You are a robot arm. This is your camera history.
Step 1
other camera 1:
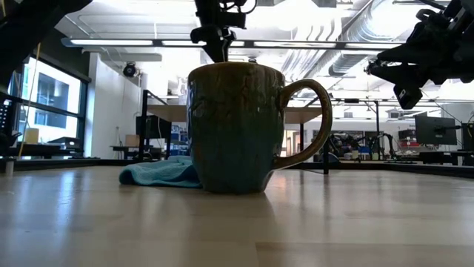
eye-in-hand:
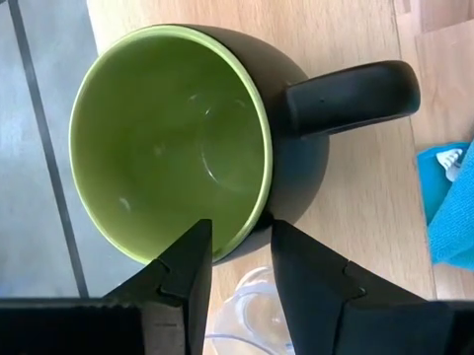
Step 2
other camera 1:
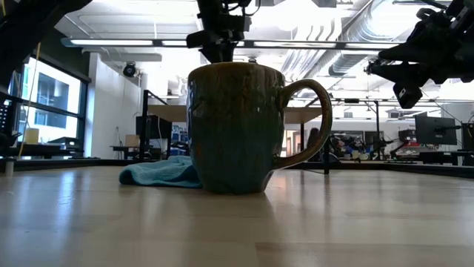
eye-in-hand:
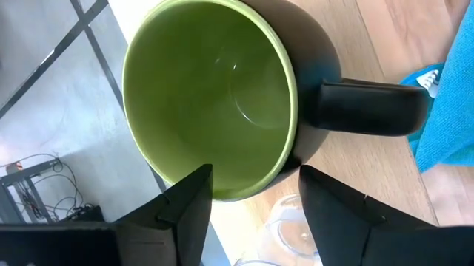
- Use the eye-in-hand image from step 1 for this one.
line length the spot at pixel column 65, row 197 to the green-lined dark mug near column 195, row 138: 1.666 m.
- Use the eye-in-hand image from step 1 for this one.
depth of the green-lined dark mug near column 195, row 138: 0.162 m.
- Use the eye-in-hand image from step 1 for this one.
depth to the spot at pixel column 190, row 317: 0.060 m.
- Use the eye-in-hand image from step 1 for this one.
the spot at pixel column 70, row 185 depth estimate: 1.554 m.
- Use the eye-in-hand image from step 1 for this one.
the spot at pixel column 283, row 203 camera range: 0.110 m.
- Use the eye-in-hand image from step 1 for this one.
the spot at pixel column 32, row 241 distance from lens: 1.716 m.
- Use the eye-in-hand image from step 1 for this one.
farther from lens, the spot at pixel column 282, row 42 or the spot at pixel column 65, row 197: The spot at pixel column 65, row 197.
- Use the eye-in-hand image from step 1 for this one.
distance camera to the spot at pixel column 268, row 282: 0.222 m.
